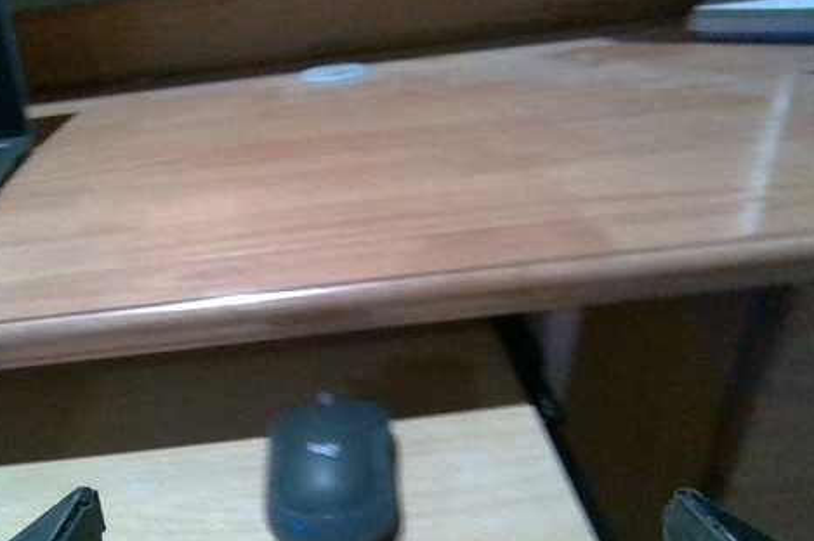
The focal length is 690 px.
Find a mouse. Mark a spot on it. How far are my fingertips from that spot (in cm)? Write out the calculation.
Where the fingertips would meet: pixel (375, 515), depth ≈ 10.0 cm
Mouse: pixel (330, 481), depth ≈ 27.3 cm
Forward = object depth - fingertip depth = 27.3 - 10.0 = 17.3 cm
Right of the fingertips ≈ -0.4 cm
Down from the fingertips ≈ 2.5 cm
Total distance = sqrt(forward^2 + right^2 + down^2) = sqrt(17.3^2 + (-0.4)^2 + 2.5^2) = 17.5 cm
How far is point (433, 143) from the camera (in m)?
0.453
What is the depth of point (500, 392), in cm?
35.5
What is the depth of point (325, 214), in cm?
37.4
